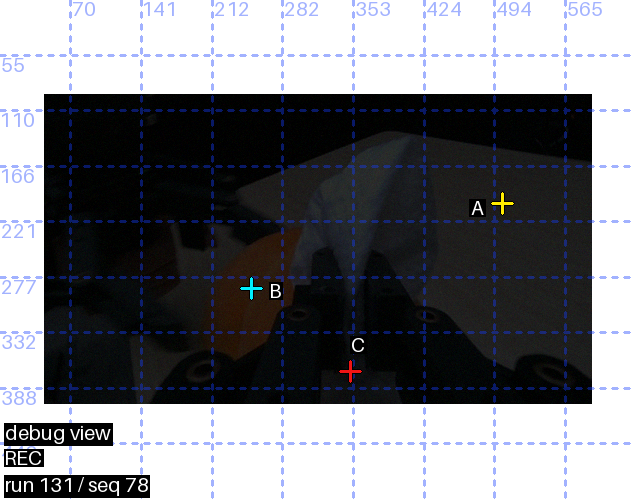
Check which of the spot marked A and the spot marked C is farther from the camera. spot marked A
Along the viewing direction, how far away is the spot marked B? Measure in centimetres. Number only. 10.8
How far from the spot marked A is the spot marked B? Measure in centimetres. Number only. 35.5
